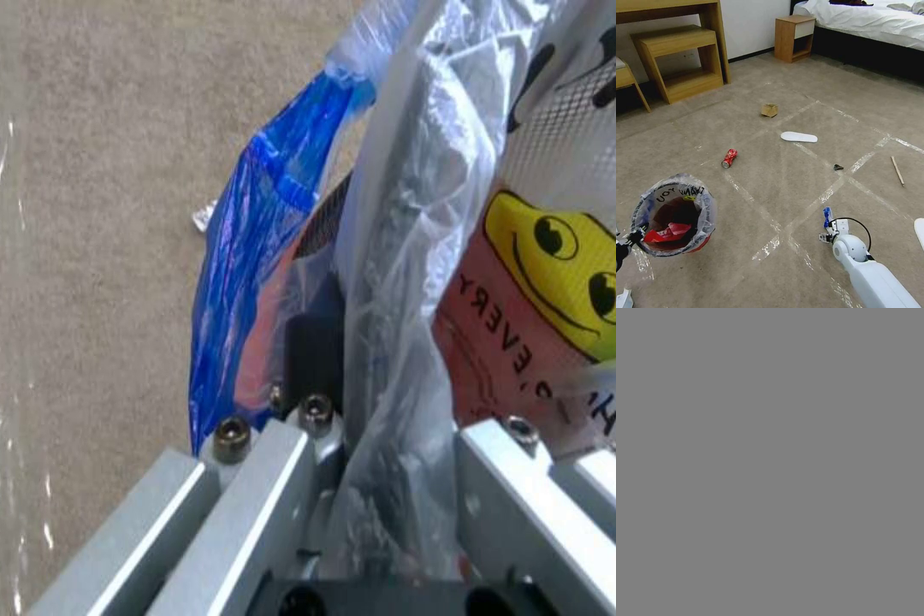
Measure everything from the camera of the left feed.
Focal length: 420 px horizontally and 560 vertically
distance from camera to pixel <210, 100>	50 centimeters
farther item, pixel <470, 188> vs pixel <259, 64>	pixel <259, 64>
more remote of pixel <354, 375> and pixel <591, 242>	pixel <591, 242>
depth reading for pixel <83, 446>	35 centimeters
